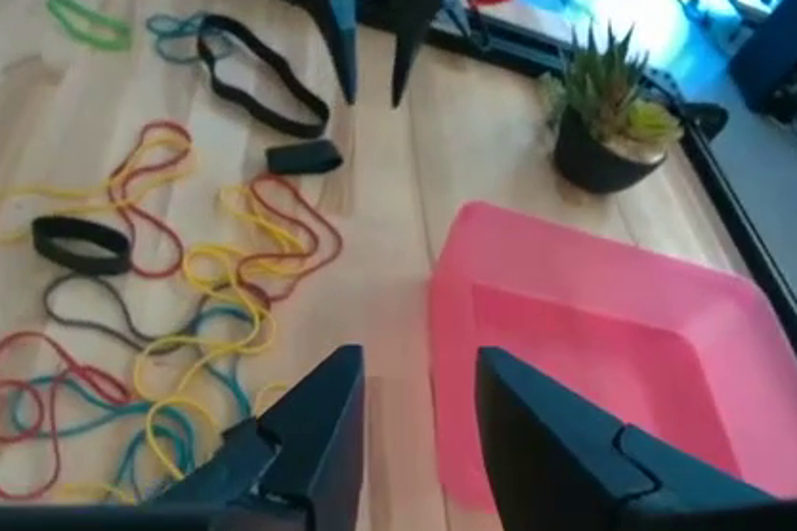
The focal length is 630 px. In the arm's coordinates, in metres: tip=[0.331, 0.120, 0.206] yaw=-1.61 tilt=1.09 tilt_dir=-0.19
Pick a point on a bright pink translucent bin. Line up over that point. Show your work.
Bright pink translucent bin: at (643, 327)
Spot straight below the gripper: below the picture
Gap right in the picture ≈ 0.280 m
Gap up in the picture ≈ 0.233 m
Picture right, in the arm's axes = (cos(yaw), sin(yaw)) = (cos(-1.61), sin(-1.61)) = (-0.039, -0.999)
Picture up, in the arm's axes = (-sin(yaw), cos(yaw)) = (0.999, -0.039)
Move = gap right * picture right + gap up * picture up = 0.280 * (-0.039, -0.999) + 0.233 * (0.999, -0.039) = (0.222, -0.289) m
Goal = tip + move = (0.331, 0.120) + (0.222, -0.289) = (0.553, -0.169) m
Length of the move = sqrt(0.222^2 + (-0.289)^2) = 0.364 m
Lined up before moving (within 0.02 m)? 0.364 >= 0.02, so no
